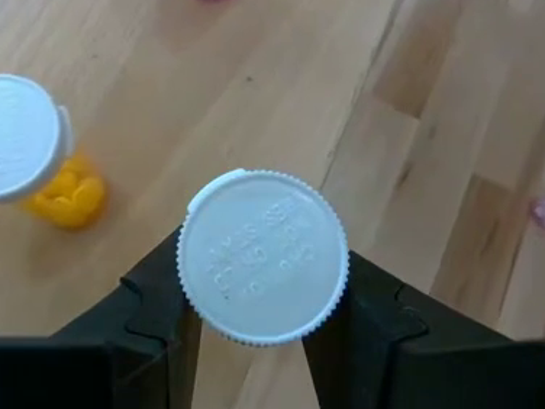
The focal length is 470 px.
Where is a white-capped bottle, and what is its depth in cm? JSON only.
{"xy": [263, 255], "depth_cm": 7.1}
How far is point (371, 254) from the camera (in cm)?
30.2
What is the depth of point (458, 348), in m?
0.05
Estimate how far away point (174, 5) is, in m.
0.18
